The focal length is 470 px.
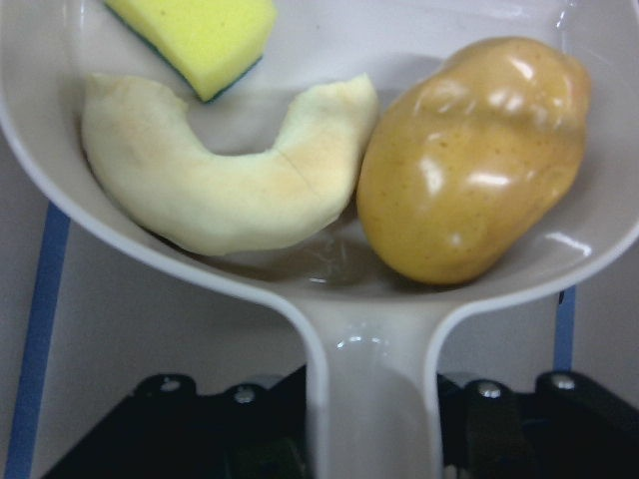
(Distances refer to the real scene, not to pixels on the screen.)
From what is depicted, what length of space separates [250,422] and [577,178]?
0.142m

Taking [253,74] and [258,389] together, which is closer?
[258,389]

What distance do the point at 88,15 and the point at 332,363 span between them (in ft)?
0.506

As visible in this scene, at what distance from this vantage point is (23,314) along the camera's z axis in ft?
0.617

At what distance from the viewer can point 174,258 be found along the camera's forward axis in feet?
0.420

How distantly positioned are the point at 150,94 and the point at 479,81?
0.106 m

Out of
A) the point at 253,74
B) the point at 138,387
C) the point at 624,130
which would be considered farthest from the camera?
the point at 253,74

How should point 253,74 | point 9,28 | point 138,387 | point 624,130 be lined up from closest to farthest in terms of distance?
point 138,387 → point 9,28 → point 624,130 → point 253,74

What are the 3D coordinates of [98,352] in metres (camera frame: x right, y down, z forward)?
(-0.094, 0.047, 0.192)

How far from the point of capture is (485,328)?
22.0 centimetres

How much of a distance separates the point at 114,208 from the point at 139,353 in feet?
0.243

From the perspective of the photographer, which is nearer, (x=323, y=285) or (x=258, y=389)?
(x=258, y=389)

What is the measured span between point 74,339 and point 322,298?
12.5 centimetres

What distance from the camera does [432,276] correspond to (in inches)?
6.08

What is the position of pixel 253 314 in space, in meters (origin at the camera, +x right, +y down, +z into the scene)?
(-0.032, 0.033, 0.202)

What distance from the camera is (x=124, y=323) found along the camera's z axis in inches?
7.65

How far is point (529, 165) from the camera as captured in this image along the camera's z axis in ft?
0.455

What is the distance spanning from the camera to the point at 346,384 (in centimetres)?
11.1

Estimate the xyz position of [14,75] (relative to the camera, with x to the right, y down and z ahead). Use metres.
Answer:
(-0.089, -0.046, 0.132)

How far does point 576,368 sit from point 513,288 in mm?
122

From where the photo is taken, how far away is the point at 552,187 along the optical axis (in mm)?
145

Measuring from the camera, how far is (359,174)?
0.165 meters
